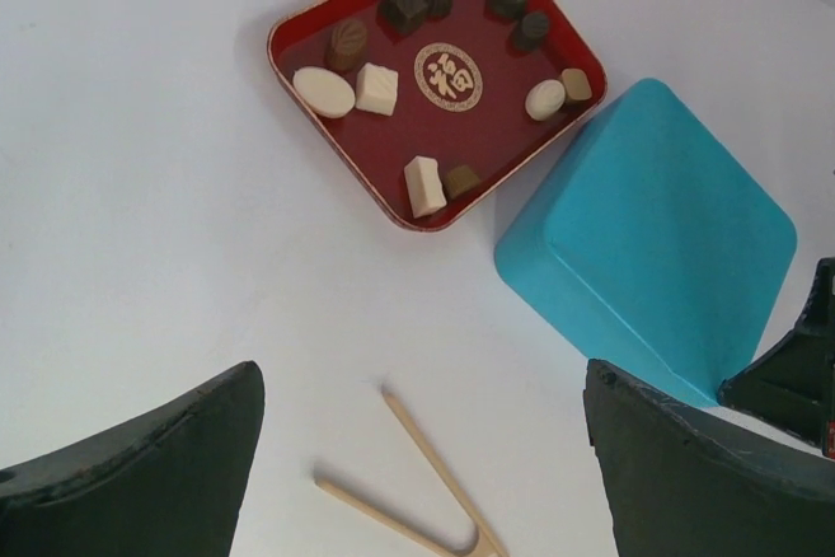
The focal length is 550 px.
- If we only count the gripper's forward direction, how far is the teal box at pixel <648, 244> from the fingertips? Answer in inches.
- Close to 7.2 inches.
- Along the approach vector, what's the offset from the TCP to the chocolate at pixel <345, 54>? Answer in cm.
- 27.9 centimeters from the fingertips.
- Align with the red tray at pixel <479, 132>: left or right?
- Right, as far as I can tell.
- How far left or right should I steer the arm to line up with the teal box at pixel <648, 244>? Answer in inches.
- For the teal box at pixel <648, 244>: 5.9 inches right.
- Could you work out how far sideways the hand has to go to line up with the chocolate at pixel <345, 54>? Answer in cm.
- Maybe 5.3 centimeters left.
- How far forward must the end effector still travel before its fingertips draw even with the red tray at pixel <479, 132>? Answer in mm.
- Roughly 278 millimeters ahead of the tips.
